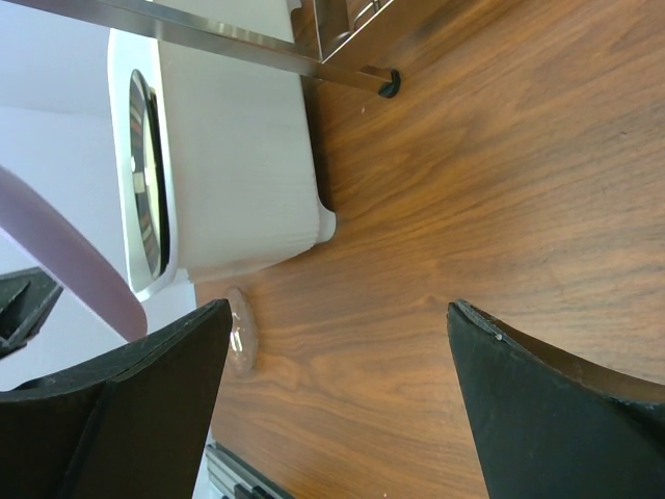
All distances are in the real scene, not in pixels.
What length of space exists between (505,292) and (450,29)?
189 millimetres

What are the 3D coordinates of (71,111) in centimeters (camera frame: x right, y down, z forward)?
(-55.4, -29.6, 83.0)

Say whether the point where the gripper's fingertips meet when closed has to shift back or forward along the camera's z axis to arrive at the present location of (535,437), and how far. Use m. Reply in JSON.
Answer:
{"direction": "back", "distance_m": 0.069}

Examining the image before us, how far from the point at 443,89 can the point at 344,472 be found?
0.40 m

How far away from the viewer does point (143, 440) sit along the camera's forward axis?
84 mm

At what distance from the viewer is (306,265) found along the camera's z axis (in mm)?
484

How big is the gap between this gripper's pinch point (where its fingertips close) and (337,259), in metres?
0.28

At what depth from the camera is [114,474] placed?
74 mm

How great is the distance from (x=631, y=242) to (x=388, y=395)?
0.24m

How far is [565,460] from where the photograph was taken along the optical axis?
70 millimetres

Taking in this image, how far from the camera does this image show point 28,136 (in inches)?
31.15

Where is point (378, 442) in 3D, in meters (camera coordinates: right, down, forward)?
(0.037, 0.180, 0.394)

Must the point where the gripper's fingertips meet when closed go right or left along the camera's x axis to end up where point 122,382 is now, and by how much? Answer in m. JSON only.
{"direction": "left", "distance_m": 0.039}

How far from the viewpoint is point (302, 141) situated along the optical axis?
0.41 metres

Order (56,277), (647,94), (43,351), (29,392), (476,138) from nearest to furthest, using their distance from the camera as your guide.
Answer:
1. (29,392)
2. (647,94)
3. (56,277)
4. (476,138)
5. (43,351)

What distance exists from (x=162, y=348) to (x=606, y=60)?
0.25 metres

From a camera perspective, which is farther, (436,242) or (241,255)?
(241,255)

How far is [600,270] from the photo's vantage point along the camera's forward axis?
0.22 meters

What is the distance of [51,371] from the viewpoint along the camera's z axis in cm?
76.0

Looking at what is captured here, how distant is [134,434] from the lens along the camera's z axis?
0.08 m

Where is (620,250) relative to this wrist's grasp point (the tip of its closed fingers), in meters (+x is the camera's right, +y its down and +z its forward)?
(0.148, -0.021, 0.062)

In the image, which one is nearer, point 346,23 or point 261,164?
point 346,23

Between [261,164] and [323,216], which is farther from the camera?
[323,216]

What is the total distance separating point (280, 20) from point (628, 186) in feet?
1.19

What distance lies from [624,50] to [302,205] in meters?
0.27

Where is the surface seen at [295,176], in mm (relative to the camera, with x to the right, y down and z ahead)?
(-44, -77, 393)

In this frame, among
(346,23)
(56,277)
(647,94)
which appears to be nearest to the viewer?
(647,94)
